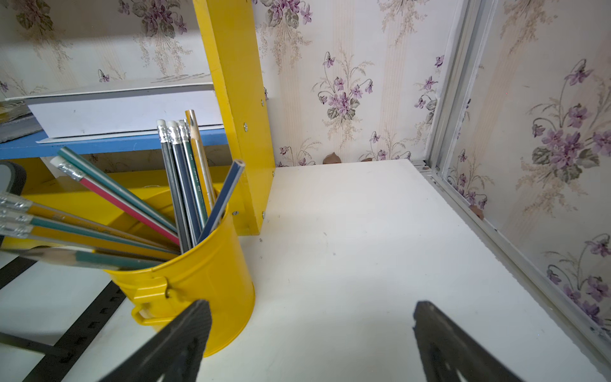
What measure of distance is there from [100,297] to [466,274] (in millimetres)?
411

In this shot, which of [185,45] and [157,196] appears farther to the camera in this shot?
[185,45]

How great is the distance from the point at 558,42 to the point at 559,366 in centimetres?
34.7

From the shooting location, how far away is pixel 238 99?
251 millimetres

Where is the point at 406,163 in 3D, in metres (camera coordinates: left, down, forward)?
(-0.215, -0.052, 0.463)

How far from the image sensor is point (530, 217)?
1.045 feet

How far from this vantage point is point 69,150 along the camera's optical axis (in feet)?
0.511

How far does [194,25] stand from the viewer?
399 mm

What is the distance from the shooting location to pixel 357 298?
0.746ft

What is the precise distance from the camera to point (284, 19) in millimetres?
397

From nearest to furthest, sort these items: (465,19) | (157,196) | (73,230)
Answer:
(73,230), (157,196), (465,19)

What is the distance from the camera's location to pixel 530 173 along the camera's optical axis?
31.5cm

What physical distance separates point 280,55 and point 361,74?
168 mm

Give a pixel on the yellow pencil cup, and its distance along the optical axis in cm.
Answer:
(205,275), 15.5 cm

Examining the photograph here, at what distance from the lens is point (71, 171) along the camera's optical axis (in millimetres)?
155

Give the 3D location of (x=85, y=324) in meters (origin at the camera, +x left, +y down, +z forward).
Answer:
(0.223, 0.126, 0.215)

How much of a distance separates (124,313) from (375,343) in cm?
25.9

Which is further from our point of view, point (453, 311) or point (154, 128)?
point (154, 128)
